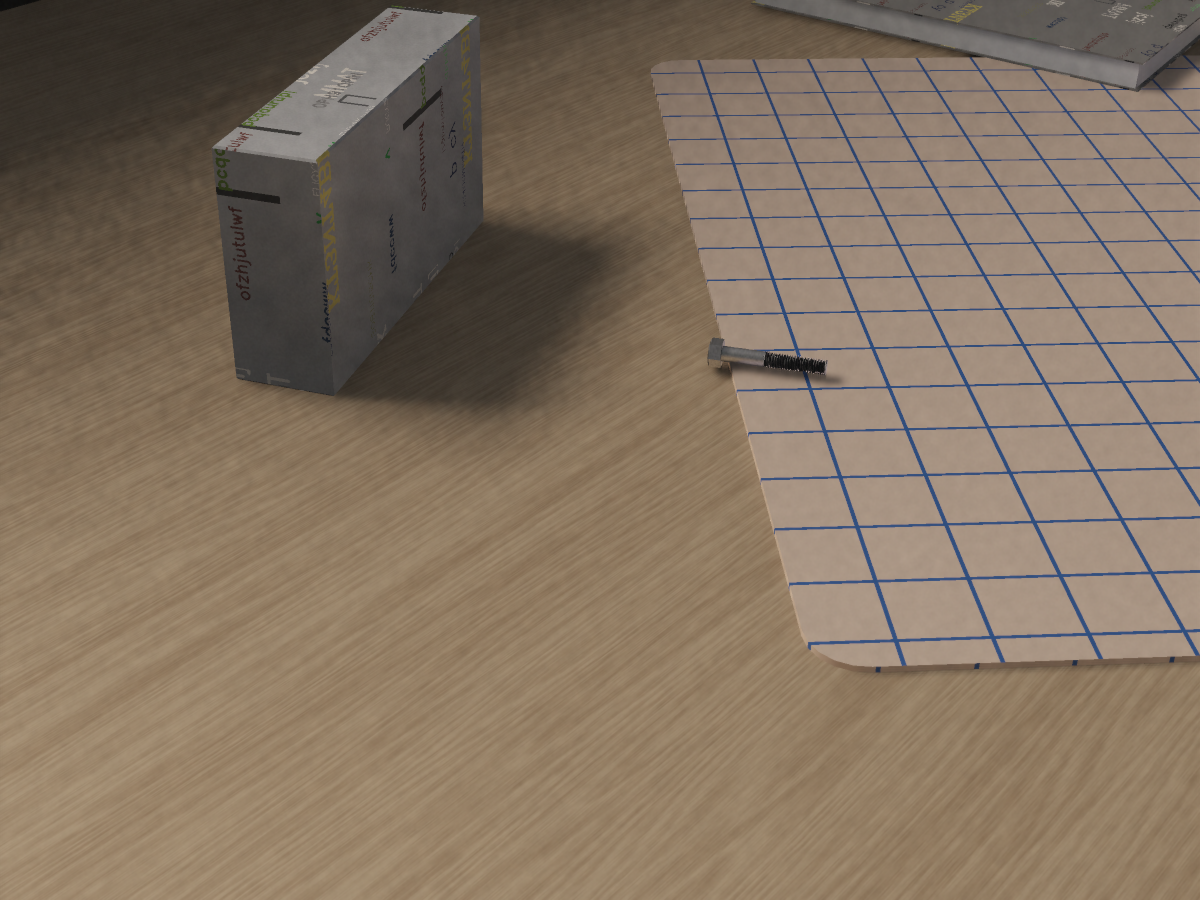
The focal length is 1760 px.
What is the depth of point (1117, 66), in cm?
89.5
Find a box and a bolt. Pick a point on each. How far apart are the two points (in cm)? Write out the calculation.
Box: pixel (350, 196), depth ≈ 61.5 cm
Bolt: pixel (761, 358), depth ≈ 64.4 cm
Offset in the image plane ≈ 15.6 cm
Depth offset = 64.4 - 61.5 = 2.9 cm
Total distance = sqrt(offset in the image plane^2 + depth offset^2) = sqrt(15.6^2 + 2.9^2) = 15.9 cm
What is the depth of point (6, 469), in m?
0.59
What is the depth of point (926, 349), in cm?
66.5
